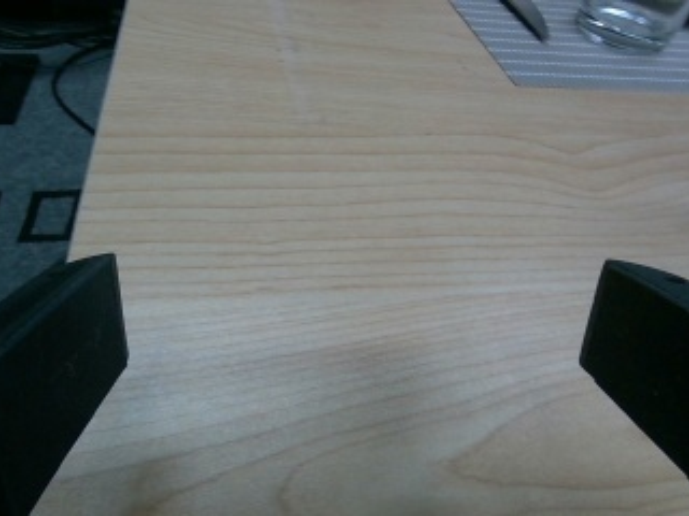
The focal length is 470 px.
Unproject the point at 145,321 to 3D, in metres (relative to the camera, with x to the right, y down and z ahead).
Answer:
(-0.056, 0.018, 0.127)

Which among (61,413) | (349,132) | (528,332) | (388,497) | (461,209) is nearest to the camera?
(61,413)

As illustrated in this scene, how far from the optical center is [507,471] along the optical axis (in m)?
0.118

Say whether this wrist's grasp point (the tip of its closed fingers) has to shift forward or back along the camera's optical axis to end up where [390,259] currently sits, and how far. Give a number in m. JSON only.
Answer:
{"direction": "forward", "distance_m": 0.043}

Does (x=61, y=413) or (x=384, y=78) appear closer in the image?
(x=61, y=413)

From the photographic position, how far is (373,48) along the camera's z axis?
25.1cm

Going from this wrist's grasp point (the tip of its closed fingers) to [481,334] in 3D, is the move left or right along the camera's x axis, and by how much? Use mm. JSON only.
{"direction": "right", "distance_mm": 40}

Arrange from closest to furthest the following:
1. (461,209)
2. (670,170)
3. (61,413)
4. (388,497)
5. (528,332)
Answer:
(61,413), (388,497), (528,332), (461,209), (670,170)

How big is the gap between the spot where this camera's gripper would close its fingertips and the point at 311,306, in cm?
2.9

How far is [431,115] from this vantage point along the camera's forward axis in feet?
0.715

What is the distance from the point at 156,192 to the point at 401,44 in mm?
169

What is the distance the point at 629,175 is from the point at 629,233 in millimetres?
40

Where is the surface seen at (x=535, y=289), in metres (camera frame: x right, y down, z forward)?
(0.063, 0.010, 0.160)

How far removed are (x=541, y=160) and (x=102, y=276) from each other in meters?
0.188

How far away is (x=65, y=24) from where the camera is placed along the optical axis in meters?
1.418

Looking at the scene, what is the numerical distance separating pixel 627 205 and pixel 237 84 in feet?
0.569

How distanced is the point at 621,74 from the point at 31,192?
1110 millimetres

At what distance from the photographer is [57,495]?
0.096m

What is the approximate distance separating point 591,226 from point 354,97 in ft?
0.373

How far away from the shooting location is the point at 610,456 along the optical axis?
126 mm

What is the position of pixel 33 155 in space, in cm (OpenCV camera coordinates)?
(-74.4, -24.5, 105.9)

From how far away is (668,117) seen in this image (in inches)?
10.00

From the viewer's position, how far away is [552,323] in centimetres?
15.1

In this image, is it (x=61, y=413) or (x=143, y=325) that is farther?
(x=143, y=325)

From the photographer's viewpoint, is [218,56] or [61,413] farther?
[218,56]

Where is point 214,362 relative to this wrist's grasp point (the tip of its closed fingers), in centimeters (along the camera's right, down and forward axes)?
(-3.6, 2.0, 0.9)

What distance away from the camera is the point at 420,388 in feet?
0.423
